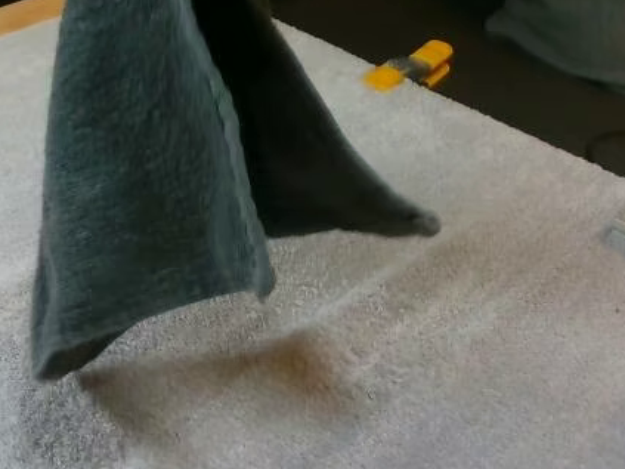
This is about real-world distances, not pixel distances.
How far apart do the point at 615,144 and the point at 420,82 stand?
0.366 m

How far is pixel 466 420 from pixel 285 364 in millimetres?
100

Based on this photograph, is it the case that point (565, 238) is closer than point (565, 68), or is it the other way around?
point (565, 238)

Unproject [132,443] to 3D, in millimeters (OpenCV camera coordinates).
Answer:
(-87, 101, 438)

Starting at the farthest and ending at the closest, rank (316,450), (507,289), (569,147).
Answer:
(569,147)
(507,289)
(316,450)

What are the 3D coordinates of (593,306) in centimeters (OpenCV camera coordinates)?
(17.1, 4.4, 54.8)

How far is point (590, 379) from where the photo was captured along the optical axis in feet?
1.644

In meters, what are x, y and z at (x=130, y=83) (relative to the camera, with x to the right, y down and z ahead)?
(-0.060, -0.050, 0.299)

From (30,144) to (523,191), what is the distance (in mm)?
342

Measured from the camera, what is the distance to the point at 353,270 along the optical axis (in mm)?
550

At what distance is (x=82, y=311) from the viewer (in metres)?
0.356

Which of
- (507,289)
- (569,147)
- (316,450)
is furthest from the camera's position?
(569,147)

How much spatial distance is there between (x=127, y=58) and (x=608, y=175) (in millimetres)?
458

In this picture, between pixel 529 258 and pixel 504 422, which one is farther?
pixel 529 258

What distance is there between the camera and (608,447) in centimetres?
46.6

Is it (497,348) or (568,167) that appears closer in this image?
(497,348)

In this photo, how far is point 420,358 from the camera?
499 millimetres

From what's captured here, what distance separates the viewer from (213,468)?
1.416 feet

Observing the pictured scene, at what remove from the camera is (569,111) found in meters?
1.085

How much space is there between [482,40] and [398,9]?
0.445 ft

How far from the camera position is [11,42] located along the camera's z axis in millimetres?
732

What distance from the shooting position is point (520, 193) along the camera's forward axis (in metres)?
0.633

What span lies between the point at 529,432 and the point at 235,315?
17.1 centimetres
